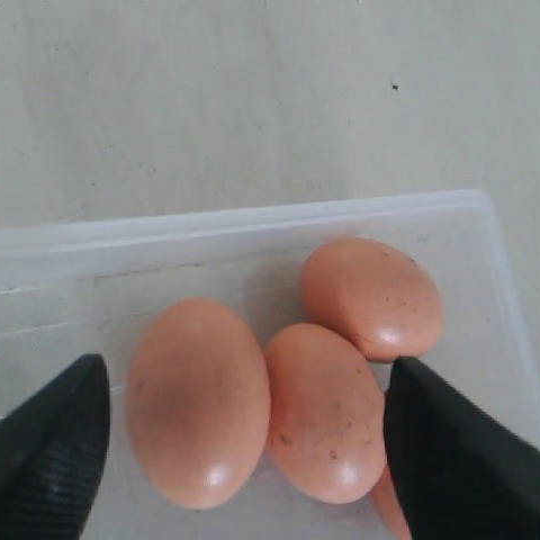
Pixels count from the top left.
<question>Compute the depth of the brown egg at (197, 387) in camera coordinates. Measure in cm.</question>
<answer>14.5</answer>
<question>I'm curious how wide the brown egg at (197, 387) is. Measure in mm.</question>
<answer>39</answer>
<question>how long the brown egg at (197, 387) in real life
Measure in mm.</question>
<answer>55</answer>
